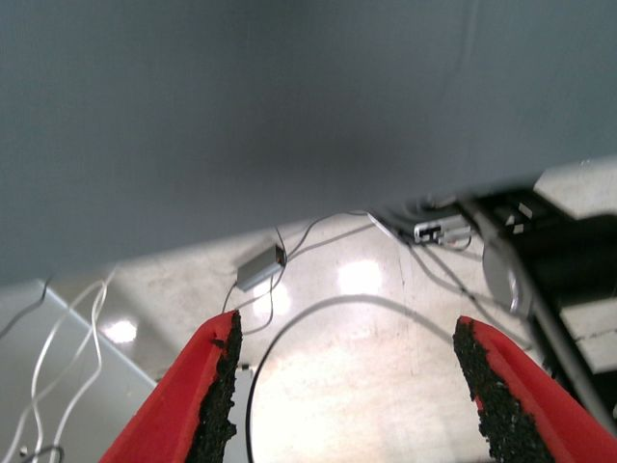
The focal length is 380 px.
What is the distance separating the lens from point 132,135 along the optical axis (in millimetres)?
180

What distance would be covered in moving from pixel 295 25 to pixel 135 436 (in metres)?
0.153

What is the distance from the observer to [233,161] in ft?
0.639

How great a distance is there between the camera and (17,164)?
0.604 ft

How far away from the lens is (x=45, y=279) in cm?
24.1

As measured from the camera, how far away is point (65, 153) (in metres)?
0.183

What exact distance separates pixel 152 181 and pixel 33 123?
0.056 meters

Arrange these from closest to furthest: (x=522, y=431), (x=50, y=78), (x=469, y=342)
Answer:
(x=522, y=431) < (x=469, y=342) < (x=50, y=78)

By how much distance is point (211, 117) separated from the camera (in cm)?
17.7

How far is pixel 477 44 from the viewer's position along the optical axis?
166 millimetres

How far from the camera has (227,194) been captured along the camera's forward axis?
0.684ft

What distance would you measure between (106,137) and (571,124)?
238mm

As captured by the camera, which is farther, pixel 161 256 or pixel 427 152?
pixel 161 256

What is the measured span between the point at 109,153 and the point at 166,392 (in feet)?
0.514

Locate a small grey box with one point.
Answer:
[260, 268]

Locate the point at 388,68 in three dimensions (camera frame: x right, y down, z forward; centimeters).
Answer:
(3.4, -7.6, 17.0)

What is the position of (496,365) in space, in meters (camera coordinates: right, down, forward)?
(0.036, 0.026, 0.075)

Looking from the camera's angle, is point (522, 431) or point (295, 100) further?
point (295, 100)
